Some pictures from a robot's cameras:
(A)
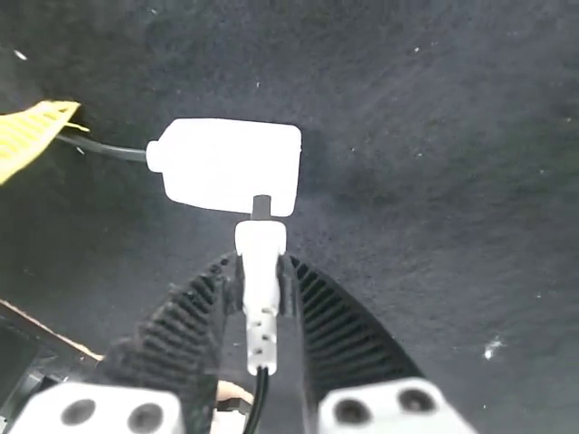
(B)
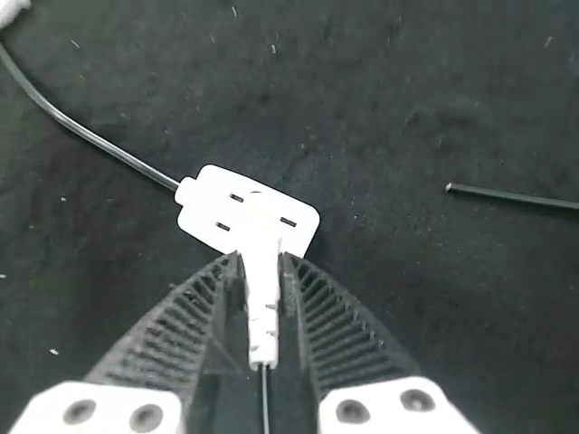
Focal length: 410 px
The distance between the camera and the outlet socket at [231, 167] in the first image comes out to 13.5 cm.
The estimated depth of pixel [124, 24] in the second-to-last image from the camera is 13.6 cm.
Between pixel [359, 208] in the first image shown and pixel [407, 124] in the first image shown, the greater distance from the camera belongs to pixel [359, 208] in the first image shown.
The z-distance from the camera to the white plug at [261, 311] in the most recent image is 12.2 cm.
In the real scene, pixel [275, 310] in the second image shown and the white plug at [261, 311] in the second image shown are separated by 0.4 cm, point to point.
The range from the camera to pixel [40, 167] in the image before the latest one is 17.4 cm.
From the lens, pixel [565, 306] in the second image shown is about 16.4 cm away.
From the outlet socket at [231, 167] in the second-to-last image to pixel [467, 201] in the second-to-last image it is 9.3 cm.
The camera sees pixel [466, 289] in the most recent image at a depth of 16.6 cm.
